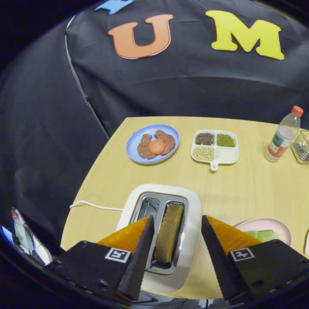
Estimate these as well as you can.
(1) Depth to the blue plate seen at x=135, y=141, please. In meters, please. Return JSON.
Solution: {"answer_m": 0.534}
(2) Is the pink plate seen at x=267, y=224 more in the foreground than the white toaster seen at x=191, y=223? Return JSON.
Solution: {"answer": false}
(3) Depth of the spot at x=130, y=149 from the viewer? In meters, please. Return JSON.
Solution: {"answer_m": 0.507}
(4) If I'm looking through this camera, how far away is the spot at x=148, y=120? In meters, please. Return JSON.
Solution: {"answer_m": 0.658}
(5) So how far away from us is the spot at x=75, y=100 in this picture? In meters, please. Return JSON.
Solution: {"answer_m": 0.646}
